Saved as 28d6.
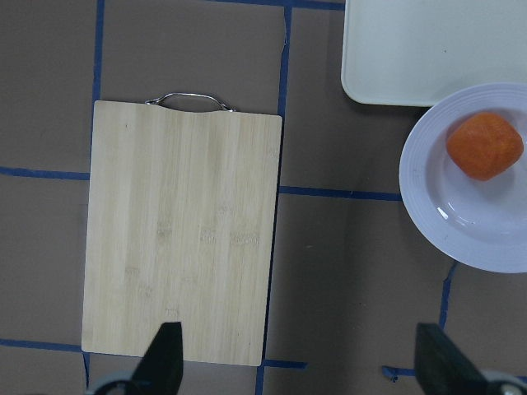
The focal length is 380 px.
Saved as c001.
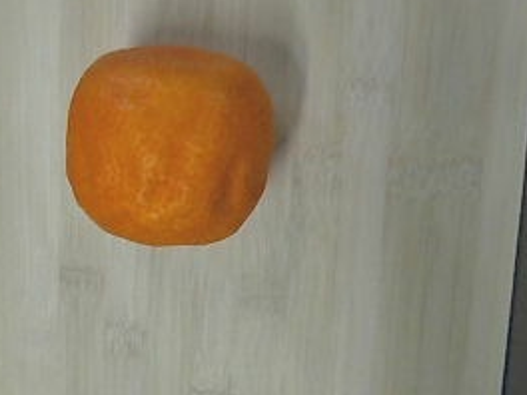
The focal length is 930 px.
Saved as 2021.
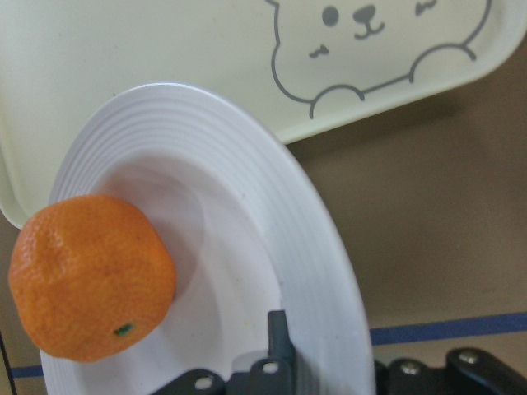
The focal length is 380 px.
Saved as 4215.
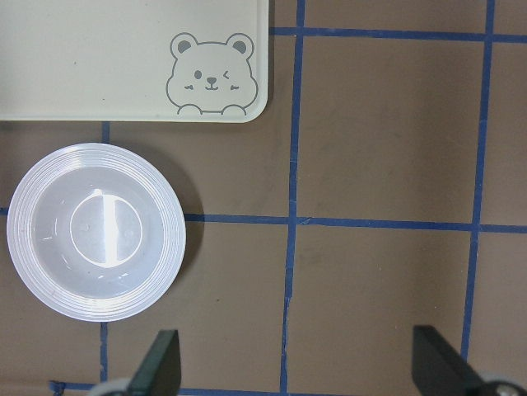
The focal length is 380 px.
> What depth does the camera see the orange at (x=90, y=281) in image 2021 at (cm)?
15.2
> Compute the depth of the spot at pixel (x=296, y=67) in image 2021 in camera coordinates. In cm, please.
22.0
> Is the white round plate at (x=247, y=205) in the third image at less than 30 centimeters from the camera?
yes
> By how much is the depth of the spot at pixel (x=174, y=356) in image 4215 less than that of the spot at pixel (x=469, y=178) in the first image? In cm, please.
35.4
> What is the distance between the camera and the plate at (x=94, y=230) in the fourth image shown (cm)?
49.8
